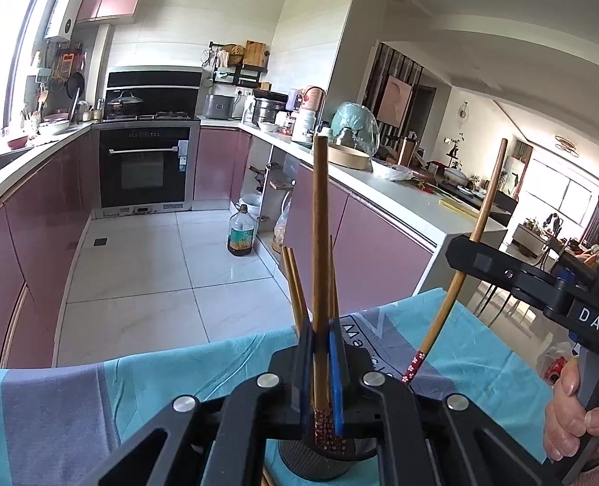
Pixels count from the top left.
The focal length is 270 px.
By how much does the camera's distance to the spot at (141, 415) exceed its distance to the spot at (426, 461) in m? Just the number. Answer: 0.16
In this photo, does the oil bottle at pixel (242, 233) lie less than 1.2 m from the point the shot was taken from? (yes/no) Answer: No
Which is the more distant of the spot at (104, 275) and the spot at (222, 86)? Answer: spot at (222, 86)
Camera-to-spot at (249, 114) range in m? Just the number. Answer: 1.96
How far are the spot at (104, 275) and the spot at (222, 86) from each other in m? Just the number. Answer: 1.91
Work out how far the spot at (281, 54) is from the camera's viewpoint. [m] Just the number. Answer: 1.99
